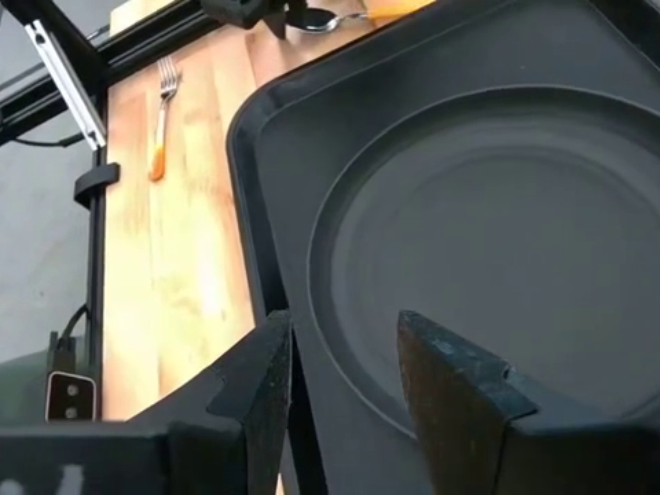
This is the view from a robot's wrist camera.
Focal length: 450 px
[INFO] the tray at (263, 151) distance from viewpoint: 42.2cm
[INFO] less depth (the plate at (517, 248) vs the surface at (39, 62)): The plate at (517, 248)
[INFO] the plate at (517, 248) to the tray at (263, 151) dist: 24.1cm
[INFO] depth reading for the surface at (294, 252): 36.0cm
